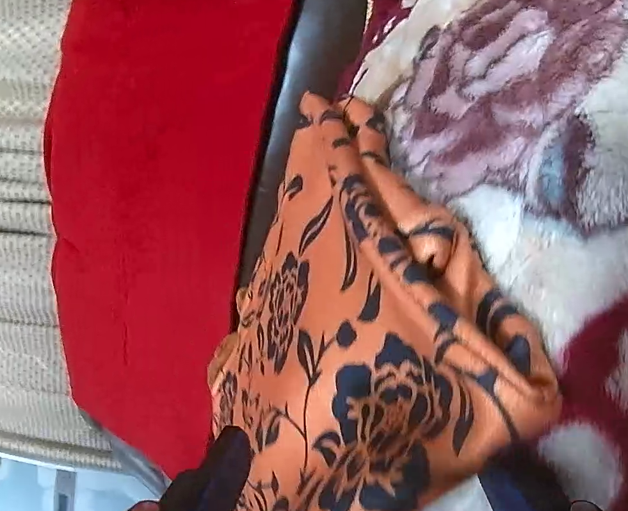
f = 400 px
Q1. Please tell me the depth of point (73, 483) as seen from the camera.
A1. 117.9 cm or so.

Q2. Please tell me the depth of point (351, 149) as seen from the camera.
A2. 18.8 cm or so.

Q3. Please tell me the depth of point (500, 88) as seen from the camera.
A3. 13.4 cm or so.

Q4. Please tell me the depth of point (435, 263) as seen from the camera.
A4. 12.1 cm or so.

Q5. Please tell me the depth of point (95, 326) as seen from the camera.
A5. 77.9 cm or so.

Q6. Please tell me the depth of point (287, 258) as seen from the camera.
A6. 24.3 cm or so.

